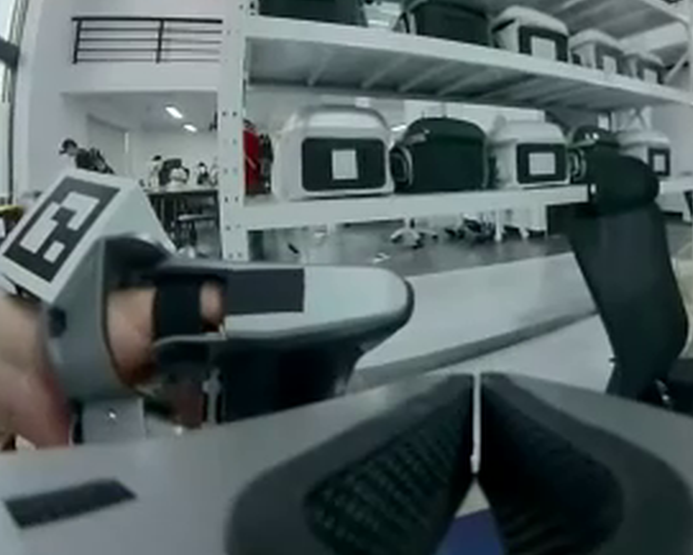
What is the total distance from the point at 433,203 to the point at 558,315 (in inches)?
23.58

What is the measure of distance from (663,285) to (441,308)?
2.309 ft

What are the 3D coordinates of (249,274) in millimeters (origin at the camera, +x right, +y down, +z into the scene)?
(-40, 0, 169)

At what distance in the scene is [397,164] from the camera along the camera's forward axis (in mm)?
1176

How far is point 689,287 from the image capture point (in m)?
1.40

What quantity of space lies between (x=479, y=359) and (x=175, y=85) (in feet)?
21.33

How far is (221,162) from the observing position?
2.712 feet

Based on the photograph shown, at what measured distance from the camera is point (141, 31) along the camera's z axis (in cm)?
556.7

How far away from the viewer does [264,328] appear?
16.1 centimetres

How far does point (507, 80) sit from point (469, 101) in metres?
0.37

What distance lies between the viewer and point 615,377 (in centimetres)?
91.2

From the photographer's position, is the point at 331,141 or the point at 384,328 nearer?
the point at 384,328

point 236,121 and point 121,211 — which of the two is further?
point 236,121

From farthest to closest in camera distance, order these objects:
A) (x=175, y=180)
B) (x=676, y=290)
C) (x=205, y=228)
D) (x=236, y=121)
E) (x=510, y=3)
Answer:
1. (x=205, y=228)
2. (x=175, y=180)
3. (x=510, y=3)
4. (x=676, y=290)
5. (x=236, y=121)

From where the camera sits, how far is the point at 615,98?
126.5cm

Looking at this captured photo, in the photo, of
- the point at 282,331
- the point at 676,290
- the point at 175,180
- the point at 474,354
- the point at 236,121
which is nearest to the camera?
the point at 282,331

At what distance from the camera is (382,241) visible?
4.56 metres

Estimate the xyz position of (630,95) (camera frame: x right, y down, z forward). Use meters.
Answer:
(1.145, -0.721, 1.167)

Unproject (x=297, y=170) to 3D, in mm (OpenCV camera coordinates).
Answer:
(-136, -276, 1027)

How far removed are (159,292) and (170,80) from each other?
7.22 m

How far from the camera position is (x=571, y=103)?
1484mm

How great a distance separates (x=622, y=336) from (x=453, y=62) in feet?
2.85

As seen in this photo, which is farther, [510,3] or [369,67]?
[510,3]
